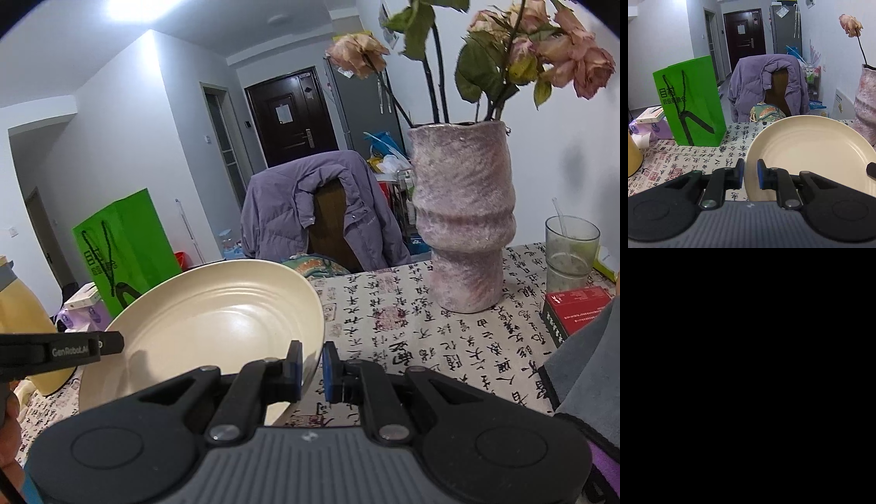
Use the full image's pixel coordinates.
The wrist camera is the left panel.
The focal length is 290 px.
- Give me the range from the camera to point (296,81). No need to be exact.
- Roughly 152 inches.
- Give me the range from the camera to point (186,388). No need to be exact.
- Roughly 3 inches.
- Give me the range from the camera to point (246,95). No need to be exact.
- Roughly 161 inches.
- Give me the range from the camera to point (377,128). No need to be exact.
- Roughly 100 inches.
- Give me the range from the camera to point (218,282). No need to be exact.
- Roughly 9 inches.
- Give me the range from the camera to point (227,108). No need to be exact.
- Roughly 140 inches.
